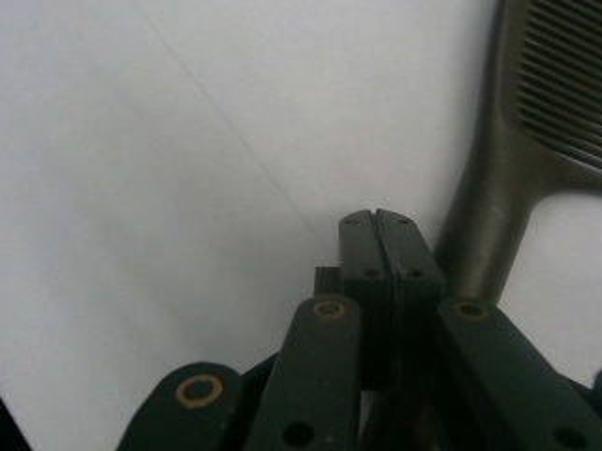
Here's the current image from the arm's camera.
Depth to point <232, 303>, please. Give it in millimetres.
121
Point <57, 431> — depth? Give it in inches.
5
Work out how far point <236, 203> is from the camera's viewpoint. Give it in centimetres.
12
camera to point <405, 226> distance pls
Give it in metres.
0.09
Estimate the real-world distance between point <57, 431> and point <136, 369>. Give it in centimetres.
3
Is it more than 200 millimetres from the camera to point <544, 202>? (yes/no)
No.
